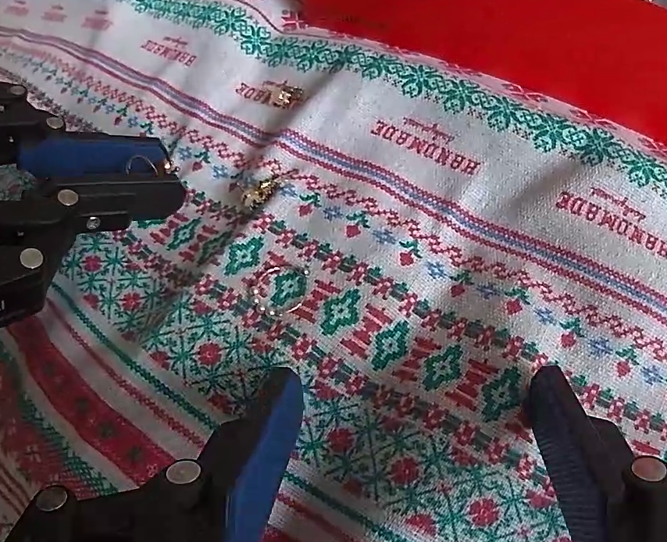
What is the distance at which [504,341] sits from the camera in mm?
129

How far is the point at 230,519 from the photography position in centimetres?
7.2

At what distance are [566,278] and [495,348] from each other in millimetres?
32

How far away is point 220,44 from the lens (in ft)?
0.662

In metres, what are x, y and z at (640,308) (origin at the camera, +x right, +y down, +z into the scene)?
(0.091, 0.012, 0.123)

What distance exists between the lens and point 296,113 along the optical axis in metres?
0.178

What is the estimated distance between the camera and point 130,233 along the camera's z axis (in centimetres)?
16.8

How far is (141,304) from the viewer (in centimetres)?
15.3

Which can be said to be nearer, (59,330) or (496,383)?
(496,383)

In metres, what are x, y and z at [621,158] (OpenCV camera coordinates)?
(0.096, -0.038, 0.137)

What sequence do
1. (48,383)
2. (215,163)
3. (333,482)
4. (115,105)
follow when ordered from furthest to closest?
(115,105) > (215,163) > (48,383) > (333,482)

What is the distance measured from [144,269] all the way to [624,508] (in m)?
0.156

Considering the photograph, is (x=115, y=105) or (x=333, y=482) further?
(x=115, y=105)

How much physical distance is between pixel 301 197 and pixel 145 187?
0.057 meters

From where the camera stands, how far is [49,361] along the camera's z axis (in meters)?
0.144

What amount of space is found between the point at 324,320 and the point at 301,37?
0.451 ft

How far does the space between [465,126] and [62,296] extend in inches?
6.24

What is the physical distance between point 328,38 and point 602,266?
0.492ft

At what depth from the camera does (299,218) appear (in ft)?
0.524

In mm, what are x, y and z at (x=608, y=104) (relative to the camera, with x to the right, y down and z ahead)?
(103, -64, 153)

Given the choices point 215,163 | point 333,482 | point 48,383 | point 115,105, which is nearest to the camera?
point 333,482

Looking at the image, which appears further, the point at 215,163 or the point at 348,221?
the point at 215,163

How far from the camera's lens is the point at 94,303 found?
0.153m
